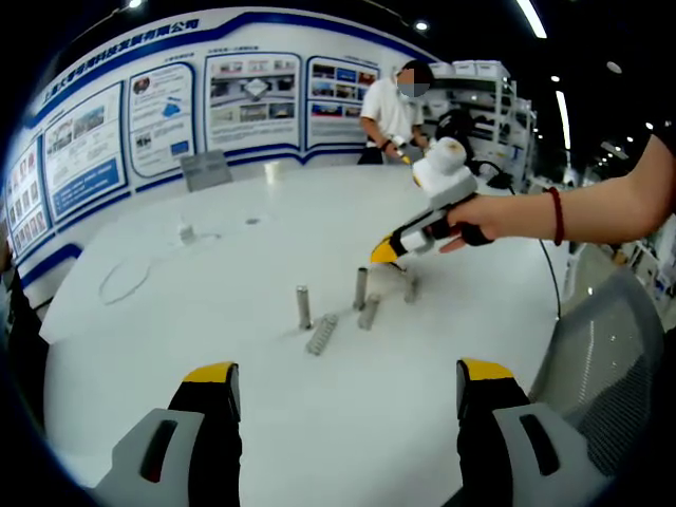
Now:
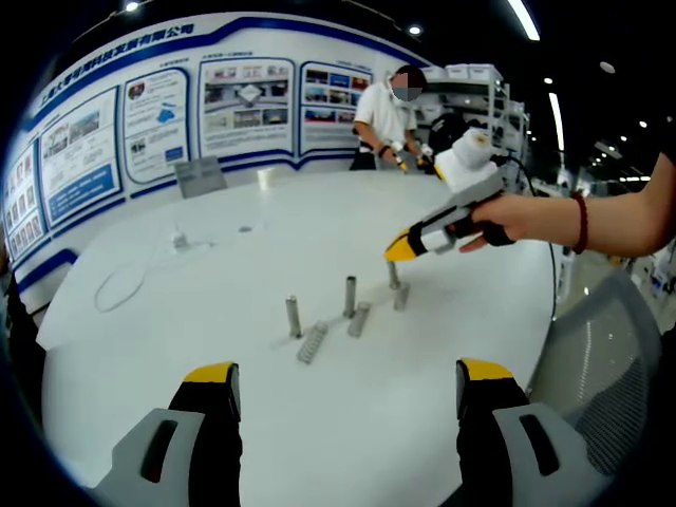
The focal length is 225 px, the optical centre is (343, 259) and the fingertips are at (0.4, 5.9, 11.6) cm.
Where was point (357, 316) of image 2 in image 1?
[367, 308]
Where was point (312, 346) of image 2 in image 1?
[322, 337]
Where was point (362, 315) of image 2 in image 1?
[373, 307]
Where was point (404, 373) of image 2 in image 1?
[413, 367]
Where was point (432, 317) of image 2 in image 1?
[441, 311]
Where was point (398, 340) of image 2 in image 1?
[408, 333]
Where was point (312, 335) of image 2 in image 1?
[321, 326]
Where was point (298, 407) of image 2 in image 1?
[306, 400]
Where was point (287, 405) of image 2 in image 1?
[296, 397]
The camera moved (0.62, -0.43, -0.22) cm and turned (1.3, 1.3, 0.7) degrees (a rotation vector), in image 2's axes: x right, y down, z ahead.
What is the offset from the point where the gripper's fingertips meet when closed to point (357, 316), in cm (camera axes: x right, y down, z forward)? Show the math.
Match in image 1: (367, 308)
Lens distortion: small
With the camera's turn undone = (367, 308) rotated by (-1.3, -1.3, -0.7) degrees = (363, 313)
Parallax in x = 363 - 357 = 6 px, too small to triangulate
Depth ≈ 27.4 cm
Right of the camera ≈ 1.7 cm
Down from the camera ≈ 7.2 cm
From the fingertips = (right, down, depth) - fingertips = (1.7, 7.2, 27.4) - (0.4, 5.9, 11.6) = (1.3, 1.3, 15.8) cm
Between the fingers? no
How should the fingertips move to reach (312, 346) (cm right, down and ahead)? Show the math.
Match in image 1: (322, 337)
Lens distortion: small
With the camera's turn undone = (322, 337) rotated by (-1.3, -1.3, -0.7) degrees = (318, 343)
Parallax in x = 318 - 312 = 6 px, too small to triangulate
Depth ≈ 23.7 cm
Right of the camera ≈ -3.5 cm
Down from the camera ≈ 9.8 cm
From the fingertips = (right, down, depth) - fingertips = (-3.5, 9.8, 23.7) - (0.4, 5.9, 11.6) = (-3.9, 3.9, 12.1) cm
Between the fingers? no
